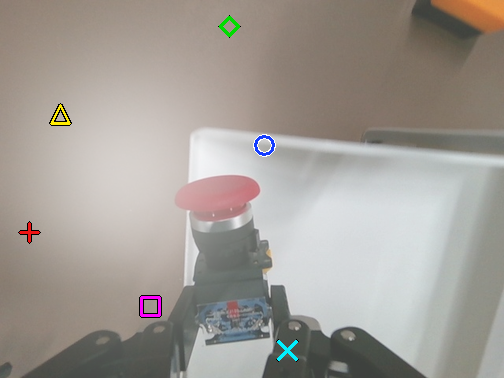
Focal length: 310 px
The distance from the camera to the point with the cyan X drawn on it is 0.10 meters.
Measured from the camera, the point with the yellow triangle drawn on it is 0.33 meters away.
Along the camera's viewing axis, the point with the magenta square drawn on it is 0.40 meters out.
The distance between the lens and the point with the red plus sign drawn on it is 0.36 meters.
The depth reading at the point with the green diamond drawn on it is 0.32 meters.
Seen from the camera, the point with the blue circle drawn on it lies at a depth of 0.22 meters.
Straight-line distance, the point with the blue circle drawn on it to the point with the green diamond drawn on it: 0.18 meters.
